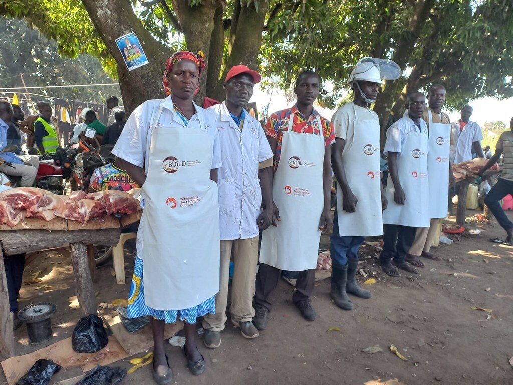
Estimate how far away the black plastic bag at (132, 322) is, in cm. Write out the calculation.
Edges: (116, 309), (148, 324)
Actual size ≈ 30.8 cm
Size in the image = √((148 − 116)² + (324 − 309)²) = 35 px
Focal length ≈ 340 px
Distance = focal length × actual size / size in the image = 340 × 30.8 / 35 = 299.2 cm
